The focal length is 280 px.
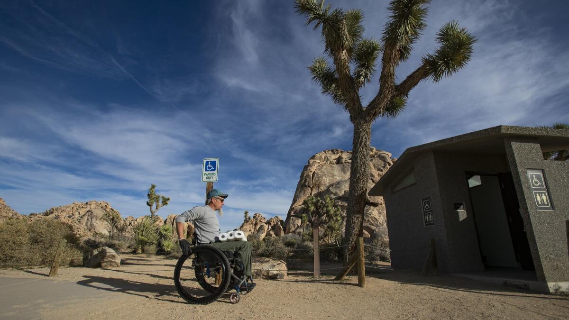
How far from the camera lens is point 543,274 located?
5.36 m

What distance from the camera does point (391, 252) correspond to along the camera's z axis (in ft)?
33.5

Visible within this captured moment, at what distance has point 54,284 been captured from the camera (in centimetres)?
579

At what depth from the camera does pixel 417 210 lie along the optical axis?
8695mm

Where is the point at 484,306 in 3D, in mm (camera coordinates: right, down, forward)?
(3156, 2308, 4426)

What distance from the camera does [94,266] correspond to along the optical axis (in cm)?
931

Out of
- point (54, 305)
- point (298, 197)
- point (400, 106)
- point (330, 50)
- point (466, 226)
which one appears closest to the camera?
point (54, 305)

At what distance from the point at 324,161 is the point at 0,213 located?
30178 millimetres

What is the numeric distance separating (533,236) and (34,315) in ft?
27.3

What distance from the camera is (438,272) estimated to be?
7.42 m

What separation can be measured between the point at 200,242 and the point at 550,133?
7650 mm

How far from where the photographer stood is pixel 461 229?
754 centimetres

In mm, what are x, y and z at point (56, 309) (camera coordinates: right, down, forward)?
(-3107, 2044, 3832)

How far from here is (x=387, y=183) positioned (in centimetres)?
1070

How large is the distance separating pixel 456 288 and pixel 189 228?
79.5ft

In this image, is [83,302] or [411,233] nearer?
[83,302]

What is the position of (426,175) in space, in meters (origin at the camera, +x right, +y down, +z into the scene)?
(4.15, 0.44, 8.21)

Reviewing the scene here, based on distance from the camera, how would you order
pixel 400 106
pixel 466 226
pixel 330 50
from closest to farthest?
pixel 466 226 < pixel 330 50 < pixel 400 106

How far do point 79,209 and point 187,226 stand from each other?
16362 mm

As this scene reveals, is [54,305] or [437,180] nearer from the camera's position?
[54,305]

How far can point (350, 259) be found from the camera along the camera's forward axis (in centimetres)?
669

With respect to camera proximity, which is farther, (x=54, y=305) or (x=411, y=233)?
(x=411, y=233)

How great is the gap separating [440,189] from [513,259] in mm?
3466
